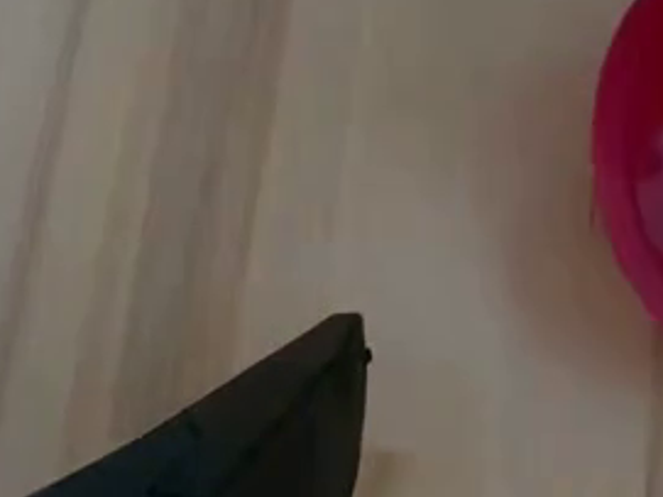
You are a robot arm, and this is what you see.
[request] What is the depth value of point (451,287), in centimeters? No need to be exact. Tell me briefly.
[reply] The camera sees point (451,287) at a depth of 22 cm.
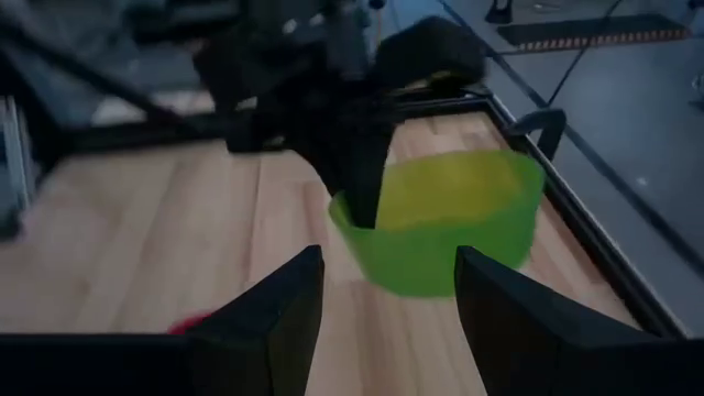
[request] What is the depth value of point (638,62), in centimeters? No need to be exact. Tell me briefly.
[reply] The camera sees point (638,62) at a depth of 260 cm.
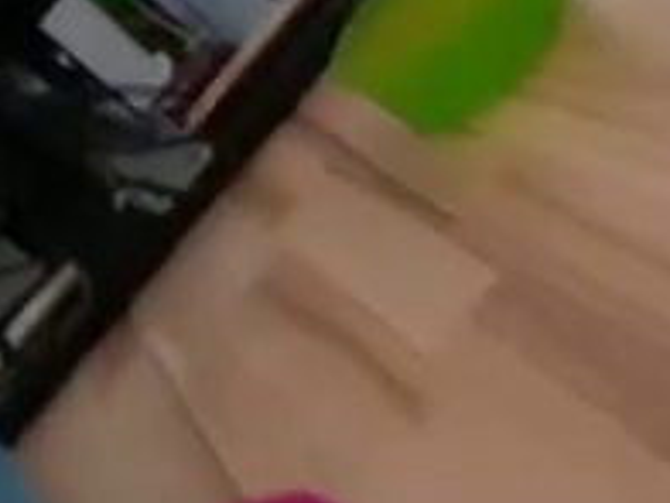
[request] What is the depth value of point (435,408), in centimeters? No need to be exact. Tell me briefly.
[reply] The camera sees point (435,408) at a depth of 40 cm.
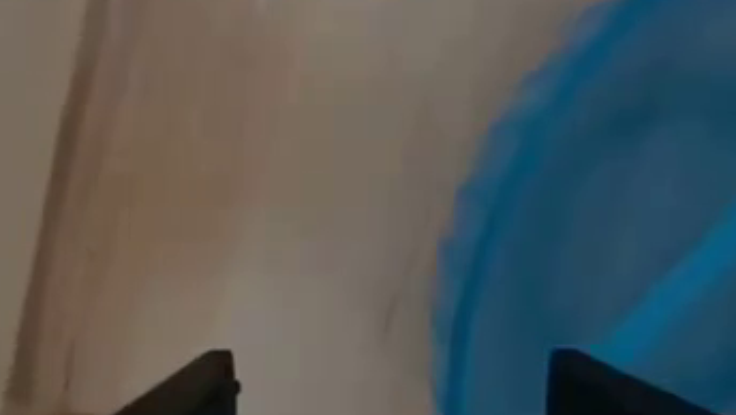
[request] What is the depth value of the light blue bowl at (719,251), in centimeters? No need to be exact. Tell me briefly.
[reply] The camera sees the light blue bowl at (719,251) at a depth of 19 cm.
